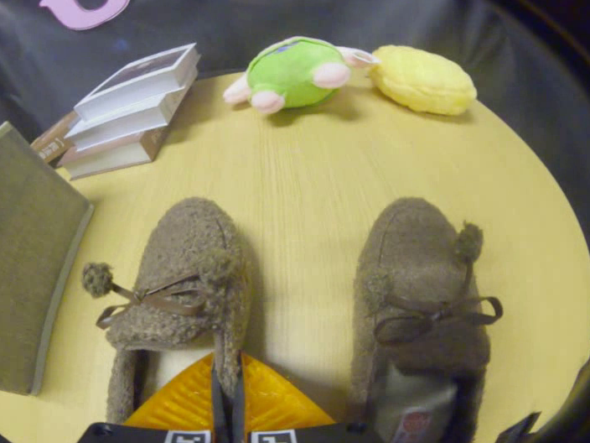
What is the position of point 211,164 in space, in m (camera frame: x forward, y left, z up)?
(0.315, 0.097, 0.080)

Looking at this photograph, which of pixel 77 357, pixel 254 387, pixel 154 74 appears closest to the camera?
pixel 254 387

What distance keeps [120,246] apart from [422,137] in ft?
1.295

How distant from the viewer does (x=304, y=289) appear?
0.209m

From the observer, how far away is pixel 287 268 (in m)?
0.222

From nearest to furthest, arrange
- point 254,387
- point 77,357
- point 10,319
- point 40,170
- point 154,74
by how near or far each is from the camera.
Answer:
point 254,387, point 10,319, point 77,357, point 40,170, point 154,74

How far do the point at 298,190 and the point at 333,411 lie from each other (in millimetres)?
224

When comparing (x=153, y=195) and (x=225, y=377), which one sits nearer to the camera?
(x=225, y=377)

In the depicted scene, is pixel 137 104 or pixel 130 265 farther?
pixel 137 104

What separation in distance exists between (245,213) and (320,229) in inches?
2.93

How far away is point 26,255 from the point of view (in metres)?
0.166

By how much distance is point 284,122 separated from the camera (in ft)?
1.161

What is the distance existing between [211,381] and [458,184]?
30.5 centimetres

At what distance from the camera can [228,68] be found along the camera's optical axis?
25.41 inches

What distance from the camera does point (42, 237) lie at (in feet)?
0.631

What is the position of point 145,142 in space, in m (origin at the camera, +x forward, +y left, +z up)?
(0.314, 0.190, 0.128)

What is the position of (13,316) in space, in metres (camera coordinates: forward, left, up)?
(0.134, 0.249, -0.093)

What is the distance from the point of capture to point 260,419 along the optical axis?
0.074 metres

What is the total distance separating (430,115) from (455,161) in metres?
0.118

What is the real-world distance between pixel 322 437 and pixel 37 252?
0.975ft

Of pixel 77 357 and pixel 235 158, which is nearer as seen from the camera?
pixel 77 357

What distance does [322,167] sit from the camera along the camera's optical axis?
291 mm

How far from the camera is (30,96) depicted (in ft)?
1.700
